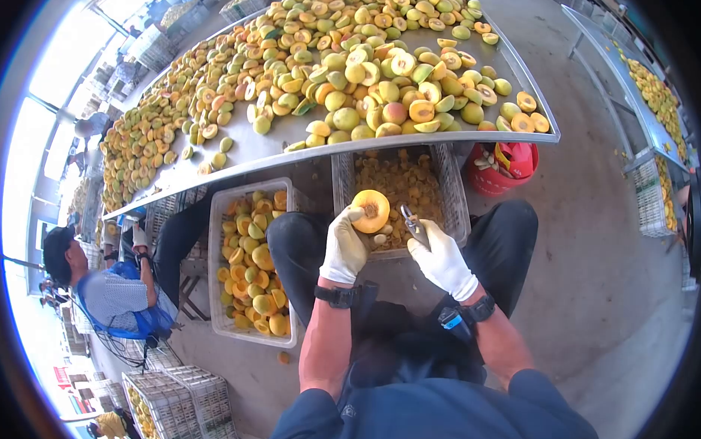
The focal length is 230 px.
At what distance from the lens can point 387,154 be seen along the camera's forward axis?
0.89 meters

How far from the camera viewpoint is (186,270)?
1.01 m

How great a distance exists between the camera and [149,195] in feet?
2.29

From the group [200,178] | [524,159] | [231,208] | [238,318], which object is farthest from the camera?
[231,208]

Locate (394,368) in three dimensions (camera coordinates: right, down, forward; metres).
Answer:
(0.080, 0.271, 0.352)

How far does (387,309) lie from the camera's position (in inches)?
19.73

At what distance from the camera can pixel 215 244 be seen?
2.376 feet

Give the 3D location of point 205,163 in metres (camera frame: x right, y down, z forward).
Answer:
(-0.452, -0.176, 0.602)

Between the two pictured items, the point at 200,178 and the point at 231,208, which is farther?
the point at 231,208

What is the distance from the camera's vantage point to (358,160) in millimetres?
910

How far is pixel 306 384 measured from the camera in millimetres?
301

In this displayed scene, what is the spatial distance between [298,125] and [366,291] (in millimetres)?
459

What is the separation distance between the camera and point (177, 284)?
0.72 meters

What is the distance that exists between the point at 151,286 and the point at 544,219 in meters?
1.55

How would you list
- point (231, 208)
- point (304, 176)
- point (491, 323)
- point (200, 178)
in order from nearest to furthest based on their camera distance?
point (491, 323)
point (200, 178)
point (231, 208)
point (304, 176)

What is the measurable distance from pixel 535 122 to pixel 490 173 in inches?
10.48

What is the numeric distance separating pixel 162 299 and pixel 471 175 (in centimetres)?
126.0

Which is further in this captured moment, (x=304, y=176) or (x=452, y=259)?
(x=304, y=176)

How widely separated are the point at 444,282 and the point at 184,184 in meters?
0.78

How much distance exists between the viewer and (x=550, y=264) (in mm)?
656

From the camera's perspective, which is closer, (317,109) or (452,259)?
(452,259)

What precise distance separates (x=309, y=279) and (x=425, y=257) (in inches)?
8.38

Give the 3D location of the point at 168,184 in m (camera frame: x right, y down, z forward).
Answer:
(-0.677, -0.134, 0.654)
